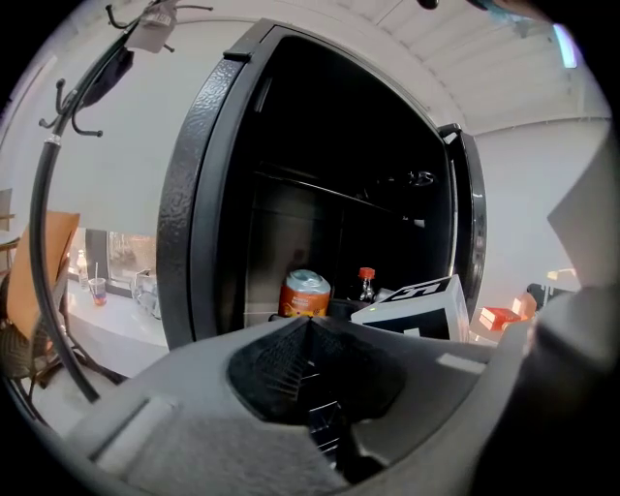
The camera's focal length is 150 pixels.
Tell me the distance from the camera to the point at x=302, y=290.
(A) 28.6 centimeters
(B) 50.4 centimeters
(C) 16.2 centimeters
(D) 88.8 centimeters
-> (C)
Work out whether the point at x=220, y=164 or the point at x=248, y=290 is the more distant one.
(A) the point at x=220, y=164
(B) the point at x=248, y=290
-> (B)
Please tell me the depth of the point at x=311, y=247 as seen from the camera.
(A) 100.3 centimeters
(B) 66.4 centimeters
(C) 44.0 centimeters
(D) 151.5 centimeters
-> (C)
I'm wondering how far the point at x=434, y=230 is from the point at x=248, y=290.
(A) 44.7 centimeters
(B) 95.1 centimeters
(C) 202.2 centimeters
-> (A)
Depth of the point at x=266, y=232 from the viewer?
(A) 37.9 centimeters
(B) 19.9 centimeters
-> (A)
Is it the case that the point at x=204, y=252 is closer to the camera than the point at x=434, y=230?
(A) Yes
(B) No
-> (A)
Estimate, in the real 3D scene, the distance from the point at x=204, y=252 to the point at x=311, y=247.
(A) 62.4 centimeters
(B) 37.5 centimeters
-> (B)
